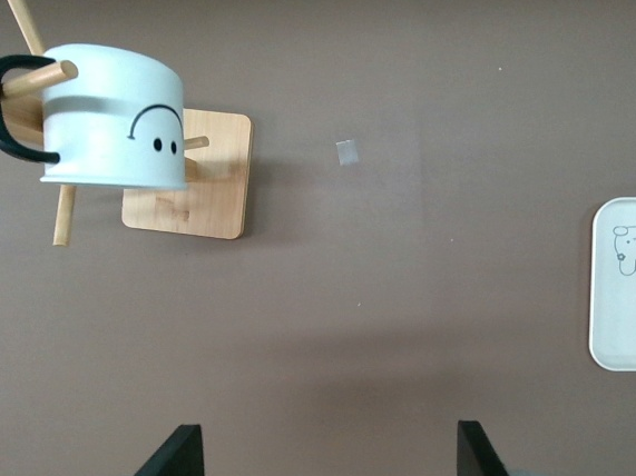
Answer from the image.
The left/right gap between the gripper fingers and the cup measures 0.158 m to the left.
Aiming the end effector at the cup requires, in the camera image, a move up.
Relative to the camera, the cup sits at a depth of 0.291 m.
